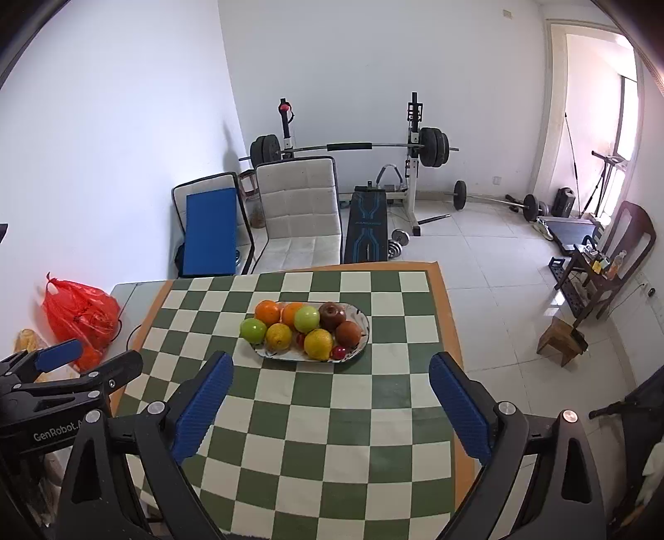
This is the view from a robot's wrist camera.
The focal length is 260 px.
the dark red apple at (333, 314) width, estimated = 0.062 m
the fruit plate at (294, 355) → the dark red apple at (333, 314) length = 0.126 m
